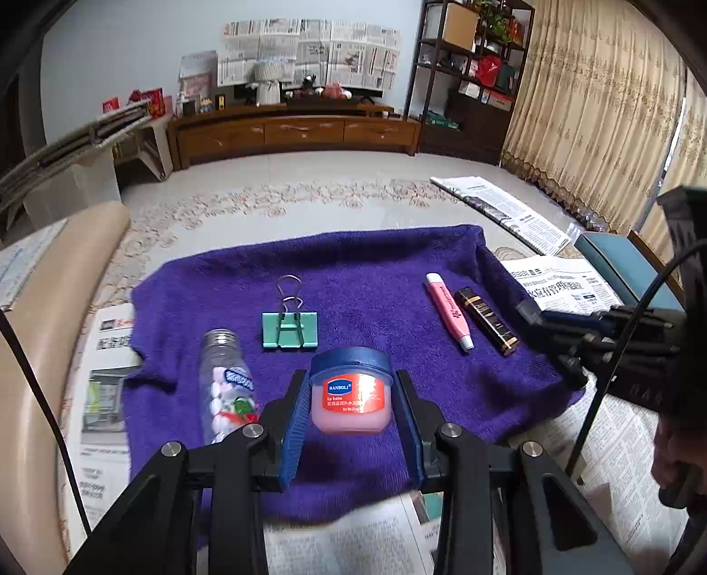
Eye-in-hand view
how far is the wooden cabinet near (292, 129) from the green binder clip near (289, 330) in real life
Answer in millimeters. 1854 mm.
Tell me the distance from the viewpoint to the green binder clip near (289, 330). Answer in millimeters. 199 mm.
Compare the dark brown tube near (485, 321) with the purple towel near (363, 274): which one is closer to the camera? The dark brown tube.
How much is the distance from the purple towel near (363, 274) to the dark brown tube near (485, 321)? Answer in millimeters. 124 mm.
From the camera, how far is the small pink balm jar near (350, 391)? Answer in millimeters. 102 mm.
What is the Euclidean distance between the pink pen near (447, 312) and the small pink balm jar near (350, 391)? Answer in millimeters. 153 mm.
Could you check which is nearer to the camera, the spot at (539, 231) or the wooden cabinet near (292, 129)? The spot at (539, 231).
